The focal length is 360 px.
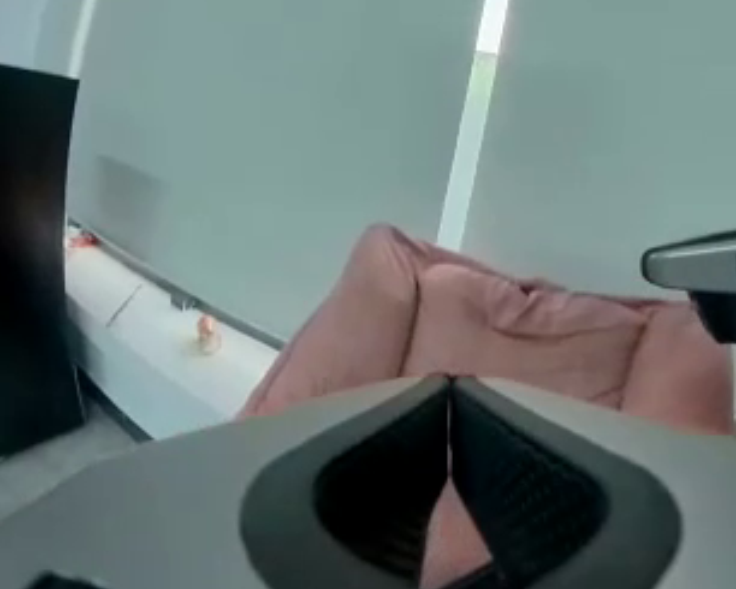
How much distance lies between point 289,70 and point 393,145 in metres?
0.345

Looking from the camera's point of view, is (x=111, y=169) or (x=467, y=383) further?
(x=111, y=169)

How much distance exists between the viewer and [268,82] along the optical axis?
0.816 meters

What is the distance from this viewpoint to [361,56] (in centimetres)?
69.0

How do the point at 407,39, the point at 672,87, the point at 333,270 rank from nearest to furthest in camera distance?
1. the point at 672,87
2. the point at 407,39
3. the point at 333,270

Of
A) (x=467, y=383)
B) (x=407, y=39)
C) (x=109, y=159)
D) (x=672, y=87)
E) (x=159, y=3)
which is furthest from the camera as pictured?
(x=109, y=159)

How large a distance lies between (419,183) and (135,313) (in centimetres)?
100.0

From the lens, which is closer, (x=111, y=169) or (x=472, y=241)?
(x=472, y=241)

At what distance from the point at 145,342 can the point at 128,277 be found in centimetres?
43.6

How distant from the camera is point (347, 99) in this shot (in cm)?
73.2

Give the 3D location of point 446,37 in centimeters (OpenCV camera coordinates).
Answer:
(14.4, -51.6, 59.9)

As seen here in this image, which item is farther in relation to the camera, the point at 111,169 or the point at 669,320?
the point at 111,169

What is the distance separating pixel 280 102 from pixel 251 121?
0.343ft

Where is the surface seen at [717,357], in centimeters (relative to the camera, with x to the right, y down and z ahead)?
(50.7, 12.8, 40.3)

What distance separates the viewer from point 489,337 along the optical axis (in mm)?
559

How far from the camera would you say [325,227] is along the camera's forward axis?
84.0 cm

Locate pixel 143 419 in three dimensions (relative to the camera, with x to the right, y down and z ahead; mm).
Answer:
(-681, 398, 1074)

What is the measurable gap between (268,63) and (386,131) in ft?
1.285

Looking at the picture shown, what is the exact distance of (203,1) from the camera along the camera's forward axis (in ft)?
2.822

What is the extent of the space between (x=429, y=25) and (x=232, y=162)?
2.033ft

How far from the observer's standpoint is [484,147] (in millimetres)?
645

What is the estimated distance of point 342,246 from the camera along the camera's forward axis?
834 mm

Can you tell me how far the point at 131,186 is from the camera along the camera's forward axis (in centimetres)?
118.1
